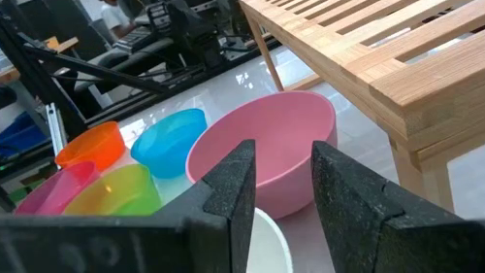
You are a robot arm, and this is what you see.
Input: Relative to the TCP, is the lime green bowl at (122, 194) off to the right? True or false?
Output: False
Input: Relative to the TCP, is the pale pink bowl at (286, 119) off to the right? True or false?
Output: True
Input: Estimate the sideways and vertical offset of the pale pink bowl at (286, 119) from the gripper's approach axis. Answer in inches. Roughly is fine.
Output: 1 right / 4 down
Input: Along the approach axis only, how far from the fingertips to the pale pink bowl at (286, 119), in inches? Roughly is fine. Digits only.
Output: 10
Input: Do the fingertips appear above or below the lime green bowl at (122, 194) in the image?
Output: Above
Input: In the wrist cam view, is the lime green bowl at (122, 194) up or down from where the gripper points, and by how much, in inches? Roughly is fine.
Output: 8 down
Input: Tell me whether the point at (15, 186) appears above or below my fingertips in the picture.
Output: Below
